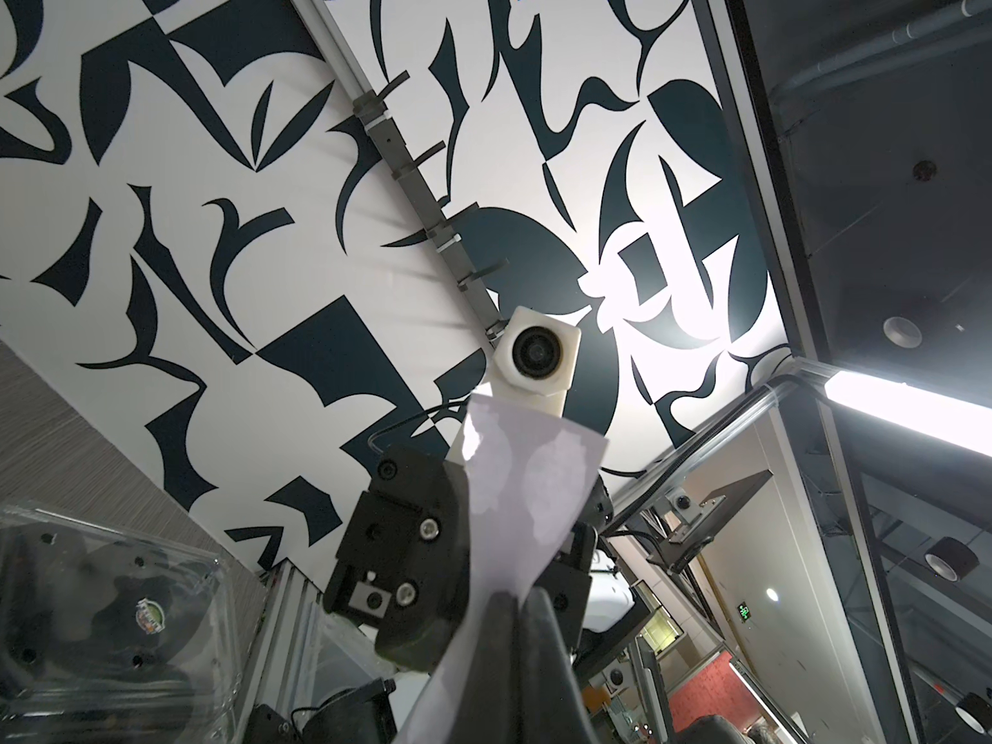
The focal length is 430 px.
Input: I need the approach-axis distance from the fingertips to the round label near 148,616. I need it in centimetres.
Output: 14.3 cm in the pointing direction.
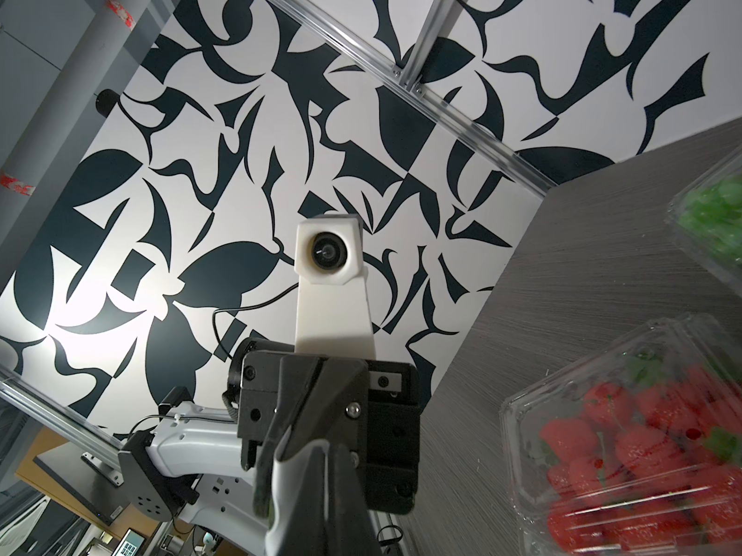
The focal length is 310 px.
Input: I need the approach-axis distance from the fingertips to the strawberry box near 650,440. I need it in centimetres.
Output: 10.7 cm in the pointing direction.
